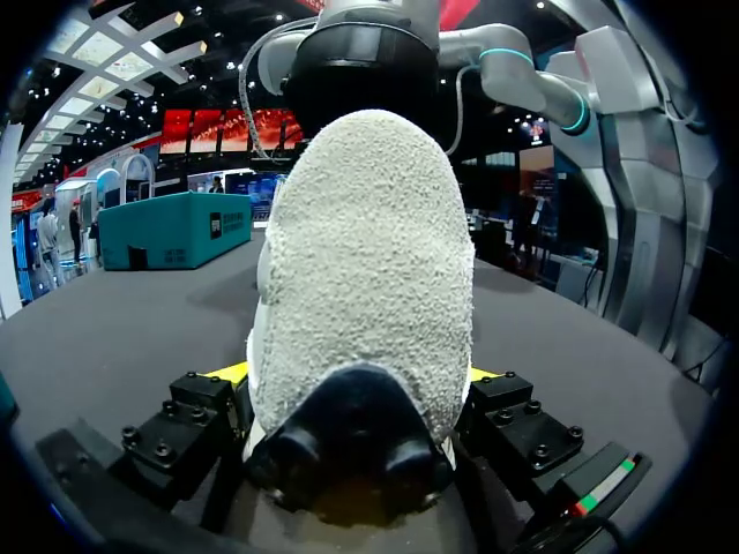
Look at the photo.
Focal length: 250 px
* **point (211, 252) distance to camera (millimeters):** 438
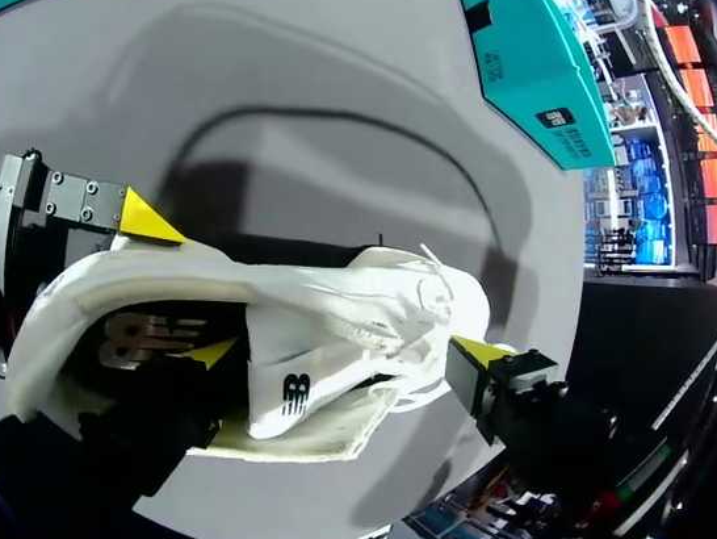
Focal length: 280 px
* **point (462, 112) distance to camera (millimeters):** 266
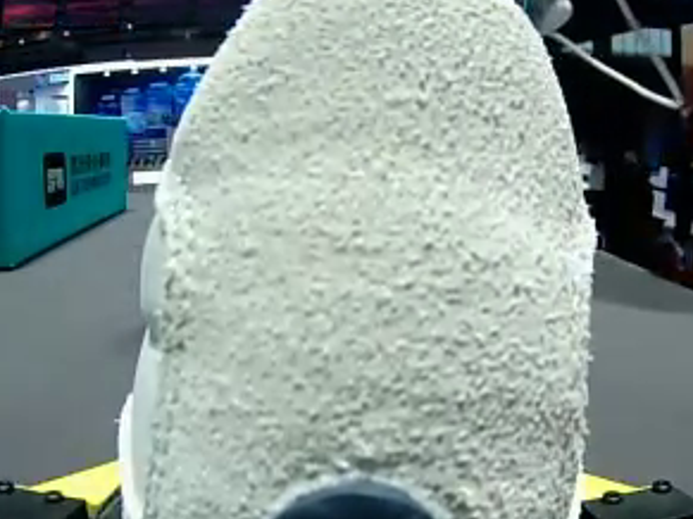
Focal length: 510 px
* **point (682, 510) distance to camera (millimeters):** 61
